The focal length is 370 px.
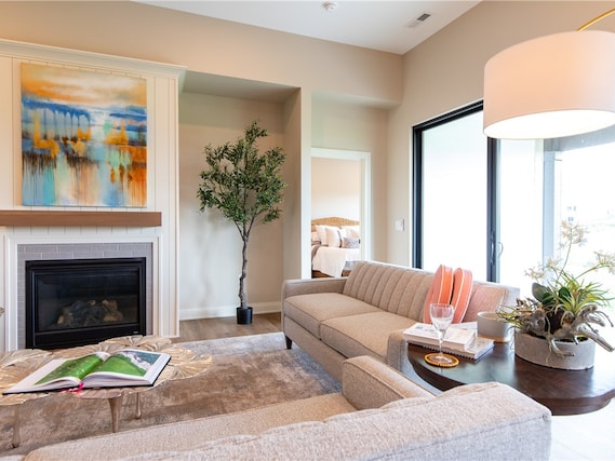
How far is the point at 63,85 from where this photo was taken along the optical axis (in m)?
3.28

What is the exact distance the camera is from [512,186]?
3473 mm

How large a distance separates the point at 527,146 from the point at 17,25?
459 cm

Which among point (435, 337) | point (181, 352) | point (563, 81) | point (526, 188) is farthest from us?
point (526, 188)

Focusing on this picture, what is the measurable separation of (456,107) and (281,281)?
9.49ft

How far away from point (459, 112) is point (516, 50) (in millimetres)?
2817

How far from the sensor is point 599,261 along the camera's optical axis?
1363mm

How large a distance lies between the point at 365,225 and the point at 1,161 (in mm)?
3862

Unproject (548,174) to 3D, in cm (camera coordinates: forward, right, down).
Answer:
(312, 203, -47)

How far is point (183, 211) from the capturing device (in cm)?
442

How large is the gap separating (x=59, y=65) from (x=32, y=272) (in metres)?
1.81

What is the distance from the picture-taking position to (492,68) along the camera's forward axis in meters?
1.49

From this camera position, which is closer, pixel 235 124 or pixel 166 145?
pixel 166 145

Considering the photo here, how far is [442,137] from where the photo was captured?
14.4 feet

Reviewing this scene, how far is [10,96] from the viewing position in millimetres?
3149

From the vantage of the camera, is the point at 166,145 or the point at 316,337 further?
the point at 166,145

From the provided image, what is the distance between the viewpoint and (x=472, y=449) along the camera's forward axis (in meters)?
0.64

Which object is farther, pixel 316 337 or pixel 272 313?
pixel 272 313

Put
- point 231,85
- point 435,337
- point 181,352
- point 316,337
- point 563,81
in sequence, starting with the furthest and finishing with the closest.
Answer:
point 231,85
point 316,337
point 181,352
point 435,337
point 563,81

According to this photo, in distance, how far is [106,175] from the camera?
340 centimetres

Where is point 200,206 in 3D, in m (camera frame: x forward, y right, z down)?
(4.47, -1.27, -0.28)

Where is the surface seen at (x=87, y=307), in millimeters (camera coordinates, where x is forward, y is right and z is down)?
(3527, -2064, 720)

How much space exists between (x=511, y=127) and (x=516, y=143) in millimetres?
1994
